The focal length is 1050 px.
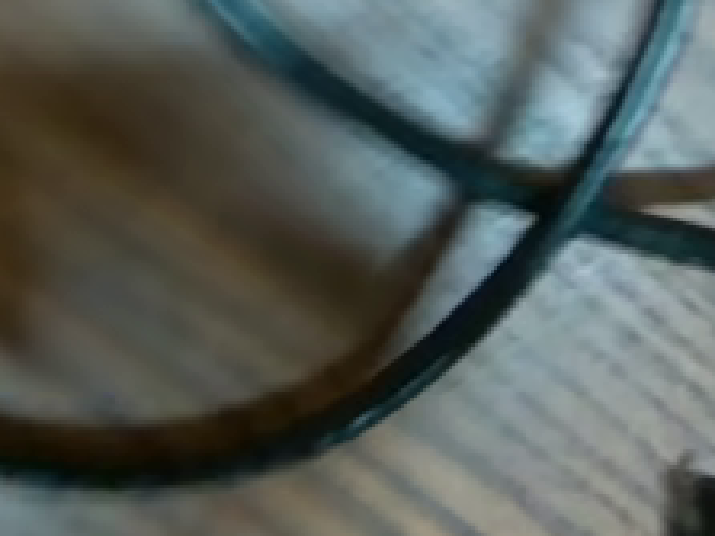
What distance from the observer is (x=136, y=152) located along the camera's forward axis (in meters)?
0.114

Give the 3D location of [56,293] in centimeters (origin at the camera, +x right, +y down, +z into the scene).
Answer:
(-3.4, 0.3, 11.6)

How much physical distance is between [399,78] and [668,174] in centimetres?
3.8

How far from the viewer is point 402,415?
13.2 centimetres

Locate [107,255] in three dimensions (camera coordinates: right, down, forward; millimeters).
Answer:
(-28, -2, 116)

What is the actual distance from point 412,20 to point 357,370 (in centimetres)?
4.2

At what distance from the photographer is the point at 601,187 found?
5.05 inches

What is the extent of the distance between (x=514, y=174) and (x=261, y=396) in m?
0.040

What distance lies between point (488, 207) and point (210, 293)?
3.5 cm

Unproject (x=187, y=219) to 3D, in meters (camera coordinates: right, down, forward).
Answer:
(-0.019, -0.006, 0.117)

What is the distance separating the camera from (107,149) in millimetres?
113

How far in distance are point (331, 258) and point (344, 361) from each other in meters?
0.013

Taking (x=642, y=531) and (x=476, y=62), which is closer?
(x=476, y=62)

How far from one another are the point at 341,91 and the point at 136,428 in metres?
0.046

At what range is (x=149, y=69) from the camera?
0.111 meters

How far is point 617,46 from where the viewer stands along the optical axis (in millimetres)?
124

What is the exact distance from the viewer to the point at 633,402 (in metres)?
0.140

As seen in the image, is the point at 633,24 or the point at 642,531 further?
the point at 642,531

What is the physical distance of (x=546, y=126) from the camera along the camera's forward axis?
12.5 centimetres

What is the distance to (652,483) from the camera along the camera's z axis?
14.4cm

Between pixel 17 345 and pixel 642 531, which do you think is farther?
pixel 642 531
